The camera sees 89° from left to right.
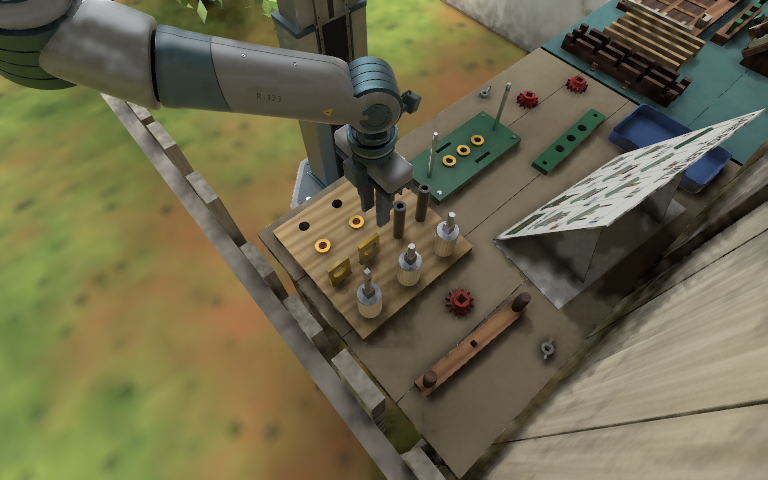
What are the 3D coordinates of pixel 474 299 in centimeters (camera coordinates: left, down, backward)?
(-18.3, 12.0, -79.1)

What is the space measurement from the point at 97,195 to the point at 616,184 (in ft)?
7.157

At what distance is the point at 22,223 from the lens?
1831 mm

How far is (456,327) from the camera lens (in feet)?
2.503

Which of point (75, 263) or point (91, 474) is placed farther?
point (75, 263)

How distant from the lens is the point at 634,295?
0.886m

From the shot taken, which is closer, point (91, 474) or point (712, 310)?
point (712, 310)

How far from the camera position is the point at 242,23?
260.0 centimetres

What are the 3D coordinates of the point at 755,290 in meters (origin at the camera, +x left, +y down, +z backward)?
(-0.353, 0.048, -0.372)

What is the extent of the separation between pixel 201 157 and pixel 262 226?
56.6 cm

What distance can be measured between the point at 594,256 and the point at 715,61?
0.837 metres

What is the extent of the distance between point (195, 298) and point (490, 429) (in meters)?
1.381

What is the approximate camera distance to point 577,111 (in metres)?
1.055

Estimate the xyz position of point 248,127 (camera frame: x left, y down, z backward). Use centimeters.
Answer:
(73.8, -61.3, -213.3)

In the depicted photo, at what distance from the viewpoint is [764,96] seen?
1.083 metres

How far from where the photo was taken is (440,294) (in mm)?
797

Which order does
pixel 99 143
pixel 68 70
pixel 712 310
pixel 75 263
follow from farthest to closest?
pixel 99 143
pixel 75 263
pixel 712 310
pixel 68 70

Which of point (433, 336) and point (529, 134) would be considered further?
point (529, 134)

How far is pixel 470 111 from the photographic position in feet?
3.462

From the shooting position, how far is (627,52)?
1113mm

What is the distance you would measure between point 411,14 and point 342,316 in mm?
2534

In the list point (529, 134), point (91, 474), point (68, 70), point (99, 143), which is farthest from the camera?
point (99, 143)

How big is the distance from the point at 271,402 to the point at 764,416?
1.464 metres
